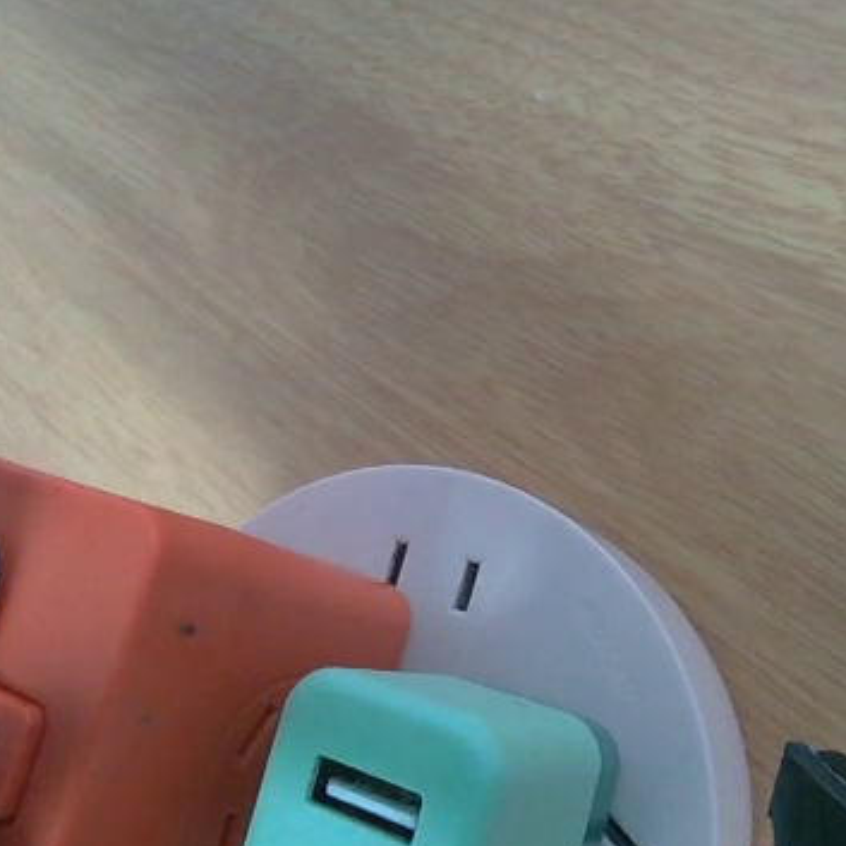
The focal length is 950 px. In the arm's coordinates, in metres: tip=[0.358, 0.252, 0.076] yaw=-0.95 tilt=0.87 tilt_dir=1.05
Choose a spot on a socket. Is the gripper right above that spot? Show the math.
Socket: pixel (533, 607)
Where the gripper would land: (370, 804)
Error right in the picture ≈ 0.006 m
Error up in the picture ≈ 0.026 m
Picture right, in the arm's axes = (cos(yaw), sin(yaw)) = (cos(-0.95), sin(-0.95)) = (0.582, -0.813)
Picture up, in the arm's axes = (-sin(yaw), cos(yaw)) = (0.813, 0.582)
Move = error right × picture right + error up × picture up = 0.006 × (0.582, -0.813) + 0.026 × (0.813, 0.582) = (0.025, 0.010) m
Target = tip + move = (0.358, 0.252) + (0.025, 0.010) = (0.383, 0.262) m
Distance to move = √(0.025² + 0.010²) = 0.027 m
Lined up (within 0.02 m)? 0.027 ≥ 0.02, so no
